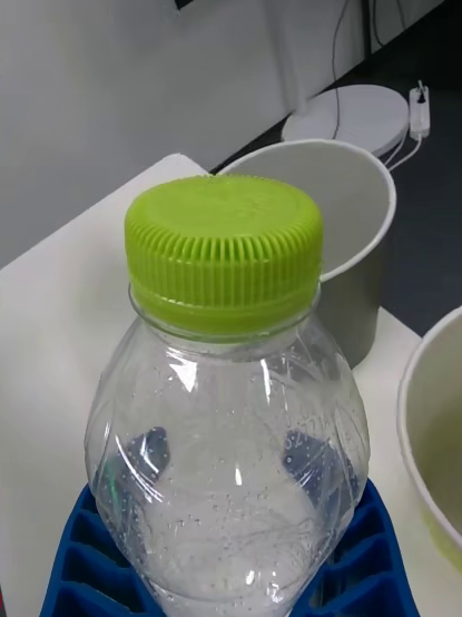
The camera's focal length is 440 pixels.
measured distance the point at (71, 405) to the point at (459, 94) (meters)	2.14
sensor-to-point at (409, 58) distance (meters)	2.24
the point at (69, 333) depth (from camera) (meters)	0.75
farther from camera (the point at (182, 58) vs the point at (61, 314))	point at (182, 58)
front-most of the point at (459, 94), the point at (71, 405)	point at (71, 405)
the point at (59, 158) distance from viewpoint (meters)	1.66
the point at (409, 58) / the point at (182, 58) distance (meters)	1.27
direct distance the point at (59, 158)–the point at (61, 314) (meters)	1.11
